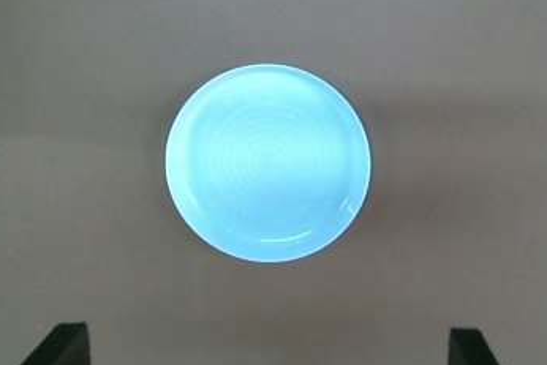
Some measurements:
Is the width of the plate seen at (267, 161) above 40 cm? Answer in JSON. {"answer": false}
